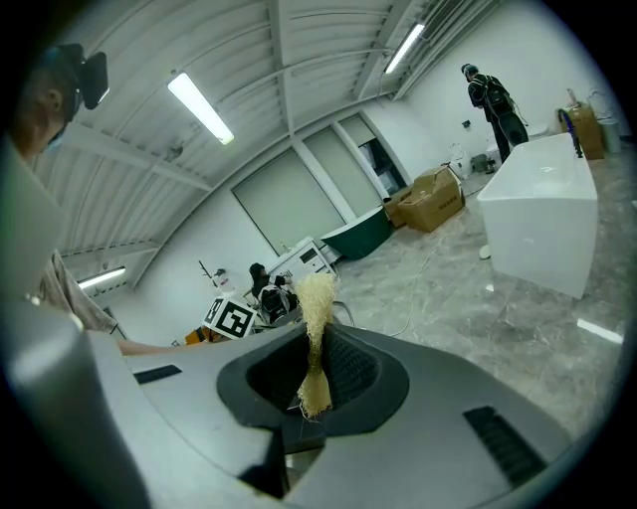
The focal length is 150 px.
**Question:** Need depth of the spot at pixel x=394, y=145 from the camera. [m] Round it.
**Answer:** ~2.75 m

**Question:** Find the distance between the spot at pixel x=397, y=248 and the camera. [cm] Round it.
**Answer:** ~203 cm

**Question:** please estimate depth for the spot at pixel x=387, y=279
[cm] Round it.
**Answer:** ~159 cm

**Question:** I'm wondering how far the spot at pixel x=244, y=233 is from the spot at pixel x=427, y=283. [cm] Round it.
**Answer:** ~306 cm

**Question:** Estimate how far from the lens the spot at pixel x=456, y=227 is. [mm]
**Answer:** ~1445 mm

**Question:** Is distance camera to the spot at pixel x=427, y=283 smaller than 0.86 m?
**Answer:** nope

